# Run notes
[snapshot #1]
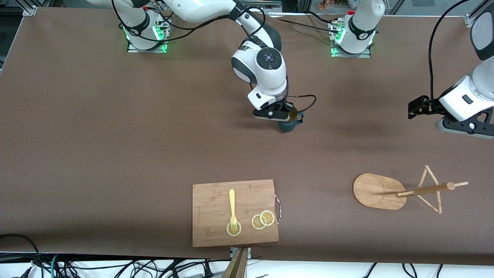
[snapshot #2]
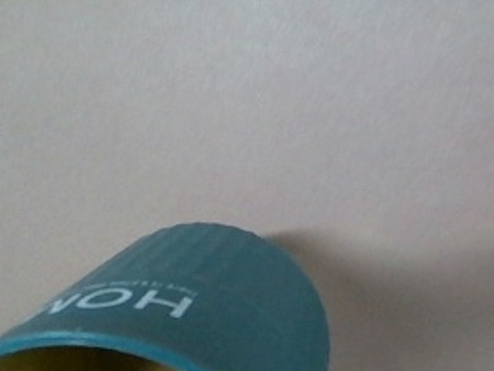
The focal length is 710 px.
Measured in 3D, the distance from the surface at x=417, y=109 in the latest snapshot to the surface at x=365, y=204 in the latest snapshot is 0.038 meters.
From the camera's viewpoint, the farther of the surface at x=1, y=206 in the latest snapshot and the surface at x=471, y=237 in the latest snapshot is the surface at x=1, y=206 in the latest snapshot.
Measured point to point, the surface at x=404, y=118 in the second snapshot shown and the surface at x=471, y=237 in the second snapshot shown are 0.048 meters apart.
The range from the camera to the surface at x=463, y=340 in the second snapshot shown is 0.246 meters.
